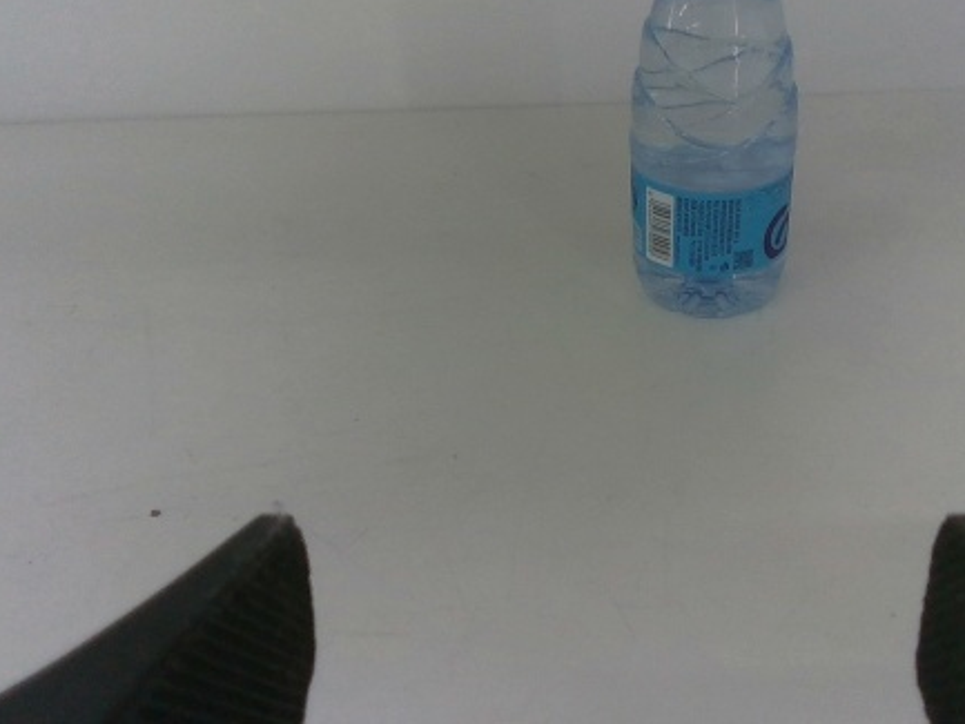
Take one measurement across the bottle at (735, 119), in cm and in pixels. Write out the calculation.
Real size ≈ 6.1 cm
Edge pixels: (634, 119), (796, 119)
Apparent size = 796 − 634 = 162 px
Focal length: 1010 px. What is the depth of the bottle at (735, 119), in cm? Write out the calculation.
Depth = focal length × real size / apparent size = 1010 × 6.1 / 162 = 38.0 cm
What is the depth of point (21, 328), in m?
0.441
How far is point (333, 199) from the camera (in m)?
0.530
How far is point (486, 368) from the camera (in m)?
0.407
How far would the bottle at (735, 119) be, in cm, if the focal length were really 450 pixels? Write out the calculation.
Depth = focal length × real size / apparent size = 450 × 6.1 / 162 = 16.9 cm
